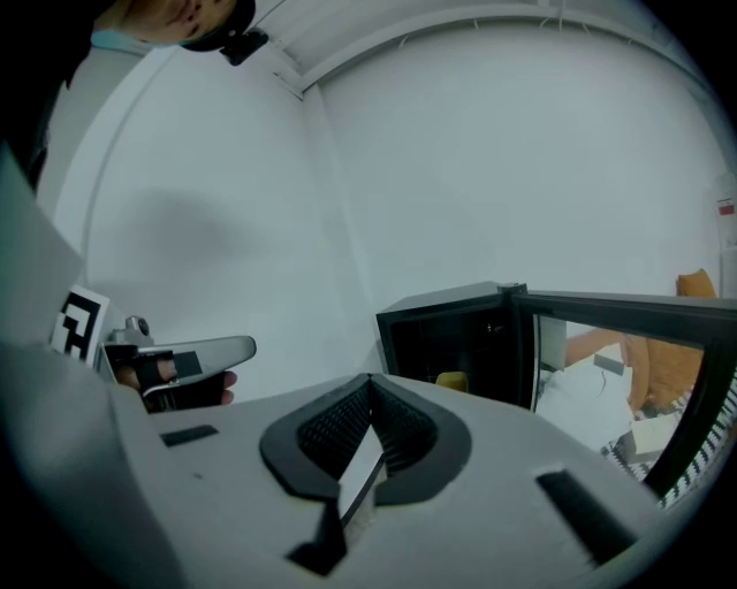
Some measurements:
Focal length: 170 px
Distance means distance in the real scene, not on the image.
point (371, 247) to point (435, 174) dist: 468 millimeters.
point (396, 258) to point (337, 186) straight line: 521 millimeters.
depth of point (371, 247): 847 millimeters.
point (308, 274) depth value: 780 millimeters.
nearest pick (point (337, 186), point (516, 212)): Point (516, 212).
